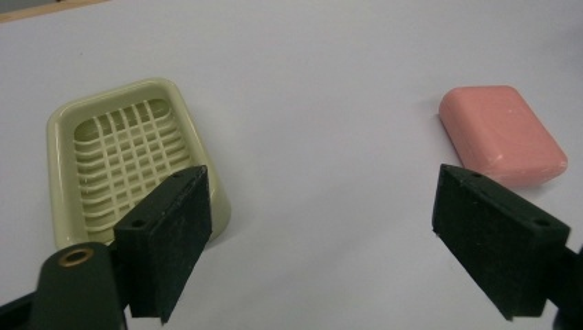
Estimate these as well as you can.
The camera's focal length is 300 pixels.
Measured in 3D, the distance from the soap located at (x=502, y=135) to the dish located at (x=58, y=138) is 283 mm.
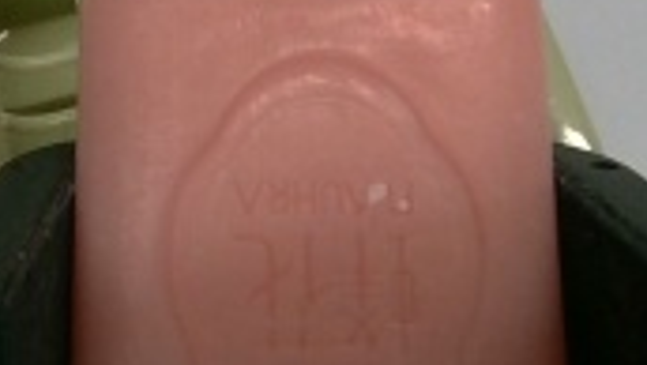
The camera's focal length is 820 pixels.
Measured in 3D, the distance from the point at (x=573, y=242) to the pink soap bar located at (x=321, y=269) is 27 mm.
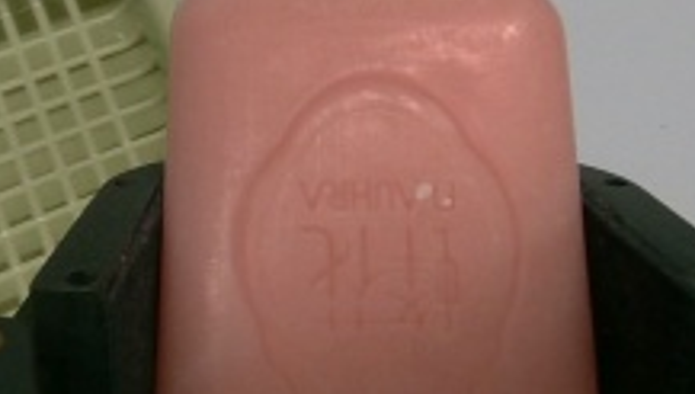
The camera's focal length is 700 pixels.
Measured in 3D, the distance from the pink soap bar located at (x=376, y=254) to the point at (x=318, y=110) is 18 mm.
